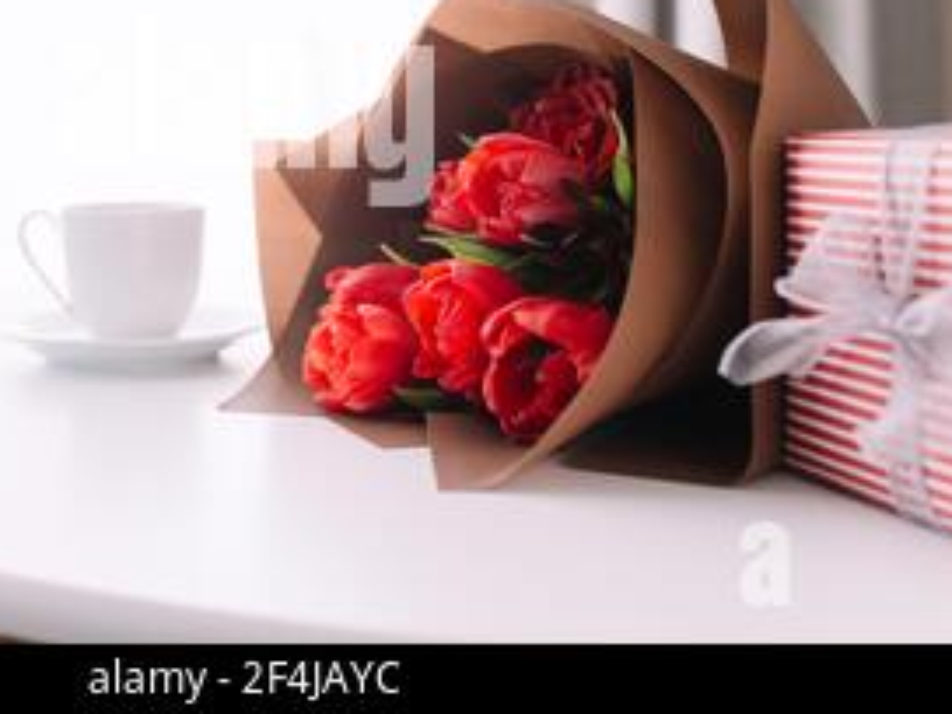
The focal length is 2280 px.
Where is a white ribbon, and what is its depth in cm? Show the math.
Location: (894, 313)
Opposite edges: (890, 148), (922, 519)
Size in pixels = √((922 − 890)² + (519 − 148)²) = 372 px
True size ≈ 16.4 cm
Depth = focal length × true size / size in pixels = 2280 × 16.4 / 372 = 100.5 cm
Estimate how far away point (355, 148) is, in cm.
128.4
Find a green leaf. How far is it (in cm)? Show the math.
Location: (474, 250)
Opposite edges: (421, 236), (523, 260)
Size in pixels = √((523 − 421)² + (260 − 236)²) = 105 px
True size ≈ 5.3 cm
Depth = focal length × true size / size in pixels = 2280 × 5.3 / 105 = 115.1 cm
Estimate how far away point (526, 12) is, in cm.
119.2
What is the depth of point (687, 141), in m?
1.12
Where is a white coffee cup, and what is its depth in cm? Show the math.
Location: (124, 264)
Opposite edges: (19, 243), (197, 278)
Size in pixels = √((197 − 19)² + (278 − 243)²) = 181 px
True size ≈ 11.4 cm
Depth = focal length × true size / size in pixels = 2280 × 11.4 / 181 = 143.6 cm
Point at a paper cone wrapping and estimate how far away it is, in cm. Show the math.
Location: (670, 215)
Opposite edges: (229, 404), (845, 89)
Size in pixels = √((845 − 229)² + (404 − 89)²) = 692 px
True size ≈ 33.9 cm
Depth = focal length × true size / size in pixels = 2280 × 33.9 / 692 = 111.7 cm
